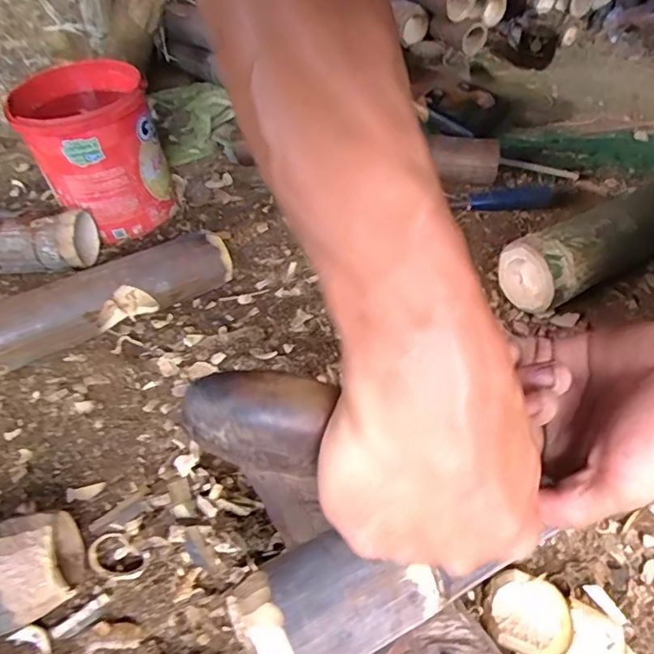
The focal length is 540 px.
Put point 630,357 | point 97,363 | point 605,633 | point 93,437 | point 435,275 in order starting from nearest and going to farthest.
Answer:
point 435,275, point 630,357, point 605,633, point 93,437, point 97,363

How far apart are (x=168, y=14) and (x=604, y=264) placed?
70.8 cm

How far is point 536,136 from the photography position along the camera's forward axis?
0.78m

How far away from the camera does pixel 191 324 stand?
1.804 feet

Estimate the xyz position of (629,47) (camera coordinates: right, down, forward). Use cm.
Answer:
(61.9, -57.3, 107.9)

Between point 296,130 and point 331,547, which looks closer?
point 296,130

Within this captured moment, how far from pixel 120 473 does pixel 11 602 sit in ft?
0.40

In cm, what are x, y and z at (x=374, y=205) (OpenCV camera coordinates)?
(1.6, -4.1, 18.1)

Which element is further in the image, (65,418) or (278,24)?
(65,418)

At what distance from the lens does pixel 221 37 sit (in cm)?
20.5

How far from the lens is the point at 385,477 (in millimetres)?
190

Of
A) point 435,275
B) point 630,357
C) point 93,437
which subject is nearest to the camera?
point 435,275

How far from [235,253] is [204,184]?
0.12 metres

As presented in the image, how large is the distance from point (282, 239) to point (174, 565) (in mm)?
375

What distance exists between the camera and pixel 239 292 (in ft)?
1.90

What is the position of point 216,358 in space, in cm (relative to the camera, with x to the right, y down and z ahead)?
(-10.4, 3.0, 50.7)

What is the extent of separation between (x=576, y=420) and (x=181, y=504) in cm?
27.6

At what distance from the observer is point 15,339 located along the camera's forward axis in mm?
470

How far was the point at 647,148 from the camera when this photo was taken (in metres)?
0.73

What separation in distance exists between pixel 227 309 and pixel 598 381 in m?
0.38

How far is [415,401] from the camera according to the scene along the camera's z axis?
17.9 centimetres

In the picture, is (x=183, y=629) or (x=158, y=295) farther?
(x=158, y=295)

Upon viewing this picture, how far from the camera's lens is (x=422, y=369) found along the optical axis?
0.18 meters
